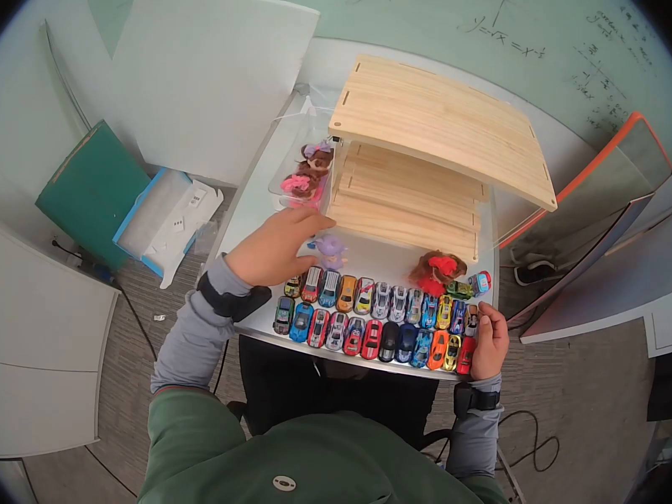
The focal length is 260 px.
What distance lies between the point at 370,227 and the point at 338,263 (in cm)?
9.9

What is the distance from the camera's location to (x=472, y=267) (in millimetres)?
479

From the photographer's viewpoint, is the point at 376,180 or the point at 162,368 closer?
the point at 162,368

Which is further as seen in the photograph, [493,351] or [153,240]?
[153,240]

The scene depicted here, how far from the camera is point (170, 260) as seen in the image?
1.12 metres

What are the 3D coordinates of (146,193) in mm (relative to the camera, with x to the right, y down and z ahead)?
(-996, -318, 1066)

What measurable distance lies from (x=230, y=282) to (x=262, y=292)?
2.61 inches

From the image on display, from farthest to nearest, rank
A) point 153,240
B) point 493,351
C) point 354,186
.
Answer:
1. point 153,240
2. point 354,186
3. point 493,351

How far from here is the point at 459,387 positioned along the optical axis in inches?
14.83

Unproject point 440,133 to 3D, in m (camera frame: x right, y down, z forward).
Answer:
(0.128, -0.145, 0.275)

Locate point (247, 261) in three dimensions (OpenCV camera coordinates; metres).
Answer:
(-0.105, 0.011, 0.295)

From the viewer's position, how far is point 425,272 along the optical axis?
45.0cm

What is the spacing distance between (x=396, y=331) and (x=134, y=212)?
1.34m

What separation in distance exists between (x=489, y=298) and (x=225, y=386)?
1.05 metres

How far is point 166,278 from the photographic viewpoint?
3.550 feet

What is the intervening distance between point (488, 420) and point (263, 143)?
2.477 ft

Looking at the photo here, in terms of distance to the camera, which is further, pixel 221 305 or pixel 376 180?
pixel 376 180

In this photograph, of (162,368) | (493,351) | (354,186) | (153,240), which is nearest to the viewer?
(162,368)

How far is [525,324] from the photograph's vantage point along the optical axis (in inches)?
44.49

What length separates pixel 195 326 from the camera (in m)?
0.28

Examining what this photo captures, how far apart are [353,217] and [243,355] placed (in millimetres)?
389

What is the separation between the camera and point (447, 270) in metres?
0.38

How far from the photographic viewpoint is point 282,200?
0.46 metres
